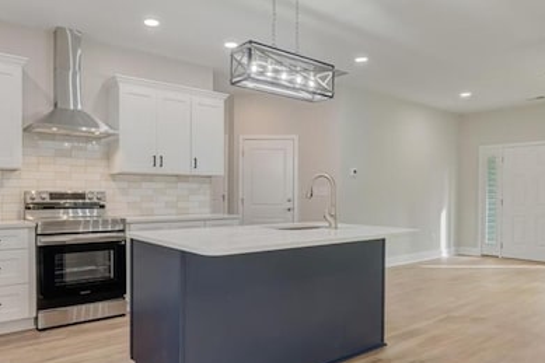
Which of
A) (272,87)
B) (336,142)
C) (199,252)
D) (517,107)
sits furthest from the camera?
(517,107)

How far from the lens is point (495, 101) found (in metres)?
7.45

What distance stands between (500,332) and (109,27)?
4.58 m

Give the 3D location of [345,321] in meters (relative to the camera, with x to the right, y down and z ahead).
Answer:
(0.52, 1.03, 3.05)

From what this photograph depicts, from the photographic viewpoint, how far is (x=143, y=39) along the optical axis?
4.32 metres

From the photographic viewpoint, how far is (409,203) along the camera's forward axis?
745cm

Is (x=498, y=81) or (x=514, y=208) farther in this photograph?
(x=514, y=208)

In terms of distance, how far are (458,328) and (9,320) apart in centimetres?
396

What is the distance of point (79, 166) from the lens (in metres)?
4.28

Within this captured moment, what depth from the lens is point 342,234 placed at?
2707mm

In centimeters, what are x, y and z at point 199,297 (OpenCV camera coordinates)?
(-40, 63, 222)

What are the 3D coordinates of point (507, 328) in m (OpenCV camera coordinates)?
(2.11, 1.33, 3.86)

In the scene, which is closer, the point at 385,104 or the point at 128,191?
the point at 128,191

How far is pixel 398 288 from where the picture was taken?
5.41 meters

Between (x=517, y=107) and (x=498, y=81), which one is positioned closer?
(x=498, y=81)

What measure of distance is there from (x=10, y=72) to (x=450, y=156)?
7.62 m

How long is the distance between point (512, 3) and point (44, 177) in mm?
4581

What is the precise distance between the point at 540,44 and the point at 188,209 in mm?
4342

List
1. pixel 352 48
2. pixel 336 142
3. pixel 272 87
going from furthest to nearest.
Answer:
pixel 336 142
pixel 352 48
pixel 272 87

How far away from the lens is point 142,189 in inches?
188

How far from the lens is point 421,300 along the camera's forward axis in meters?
4.80

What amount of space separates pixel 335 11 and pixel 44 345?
12.3 feet

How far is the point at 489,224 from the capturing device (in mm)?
8204
